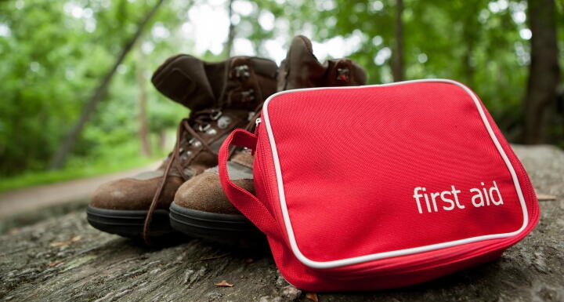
[request] The brown leather hiking boot at pixel (206, 186) to the red first aid kit at pixel (381, 185), how far?
[reply] 17 cm
[request] The white piping trim at pixel (392, 252) vs the brown leather hiking boot at pixel (206, 186): is the first one farther from the camera?
[reply] nope
[request] Compute the norm of the vector from the white piping trim at pixel (392, 252) to the boot toe cap at pixel (133, 194).
[reply] 29 cm
[request] Can you estimate how far point (185, 126) is from point (343, 103)?
[reply] 24 cm
[request] Depth of the boot toe cap at pixel (133, 194) minus depth of point (343, 103)?
[reply] 9 cm
[request] Give me the range from the camera to the red first aid kit at pixel (381, 185).
[reply] 33 cm
